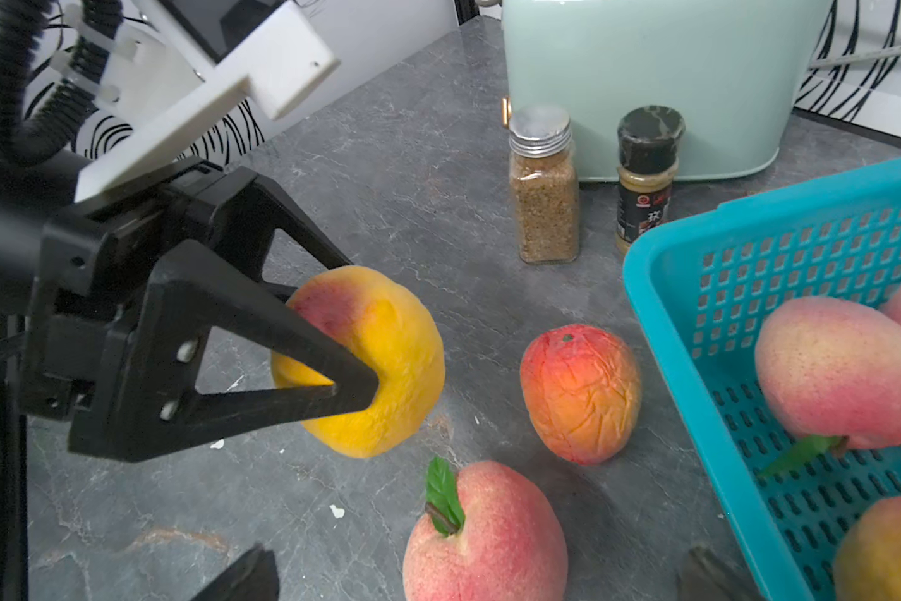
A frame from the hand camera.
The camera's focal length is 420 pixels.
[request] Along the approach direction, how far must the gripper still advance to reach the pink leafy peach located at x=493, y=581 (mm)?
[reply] It's 46 mm.
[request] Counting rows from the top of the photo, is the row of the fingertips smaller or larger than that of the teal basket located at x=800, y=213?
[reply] The row number is larger for the fingertips.
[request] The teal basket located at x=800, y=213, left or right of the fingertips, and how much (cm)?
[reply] Approximately 16.7 cm to the right.
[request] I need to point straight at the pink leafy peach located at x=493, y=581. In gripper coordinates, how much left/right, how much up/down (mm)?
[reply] The gripper should go 6 mm to the right and 98 mm down.
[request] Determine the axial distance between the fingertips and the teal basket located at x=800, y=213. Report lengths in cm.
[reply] 15.2 cm from the fingertips.
